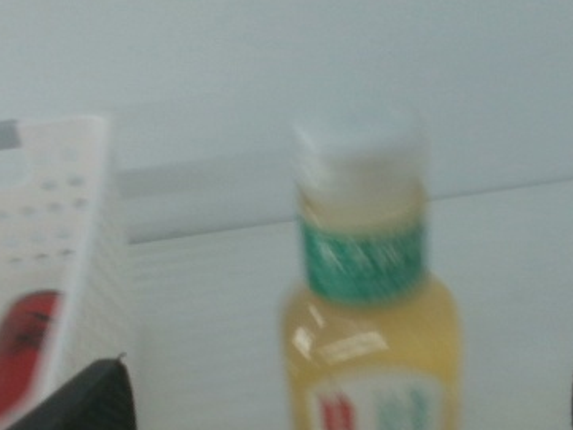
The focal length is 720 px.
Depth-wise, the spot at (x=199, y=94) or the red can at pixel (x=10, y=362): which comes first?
red can at pixel (x=10, y=362)
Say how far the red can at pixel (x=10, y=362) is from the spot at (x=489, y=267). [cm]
31.1
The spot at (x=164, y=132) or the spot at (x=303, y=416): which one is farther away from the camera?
spot at (x=164, y=132)
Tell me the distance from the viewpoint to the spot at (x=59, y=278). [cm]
46.1
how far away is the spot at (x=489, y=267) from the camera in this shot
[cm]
49.7
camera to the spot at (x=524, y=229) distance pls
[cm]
53.3
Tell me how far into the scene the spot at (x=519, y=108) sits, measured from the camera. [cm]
54.7
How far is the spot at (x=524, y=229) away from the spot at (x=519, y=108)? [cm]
9.4
